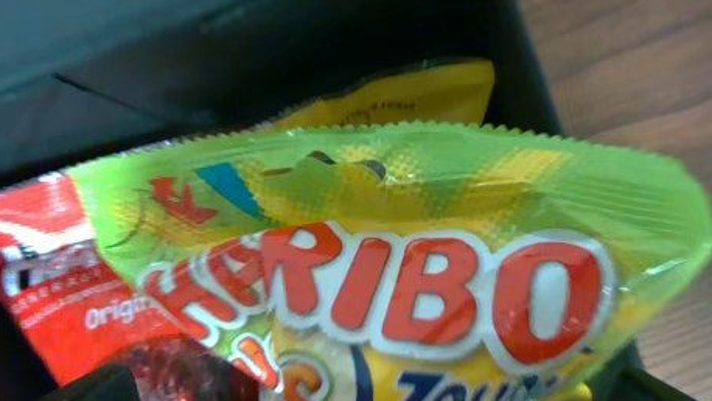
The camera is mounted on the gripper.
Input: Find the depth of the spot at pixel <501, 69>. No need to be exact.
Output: approximately 15 cm
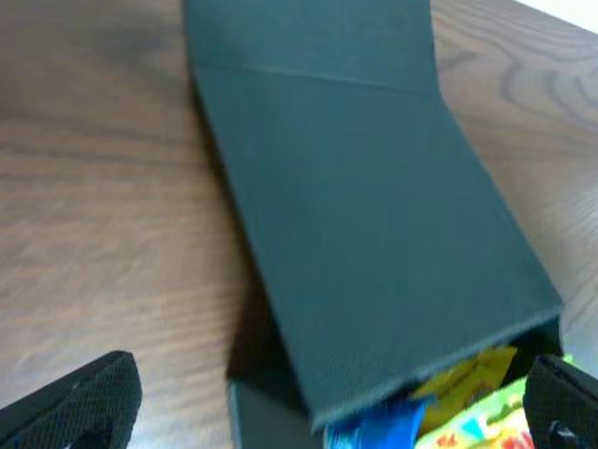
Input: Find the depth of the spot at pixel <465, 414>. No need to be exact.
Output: approximately 20 cm
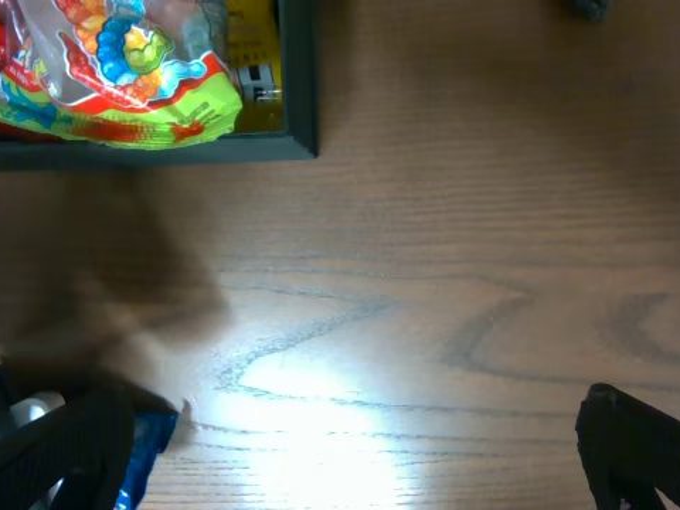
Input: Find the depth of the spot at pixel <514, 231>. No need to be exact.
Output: approximately 26 cm
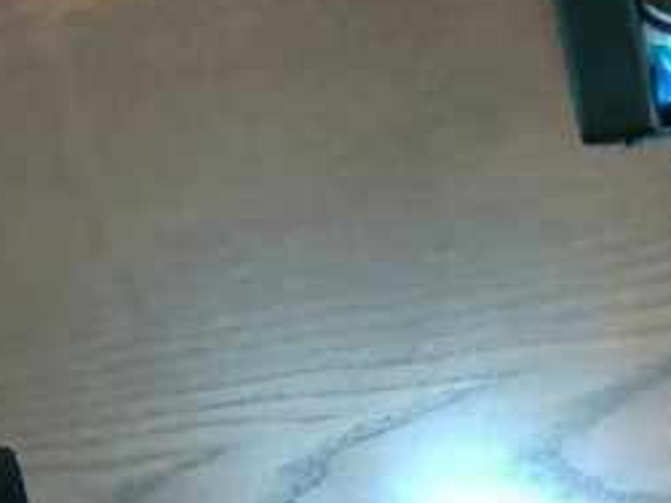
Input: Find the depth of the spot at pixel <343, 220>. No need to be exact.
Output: approximately 35 cm
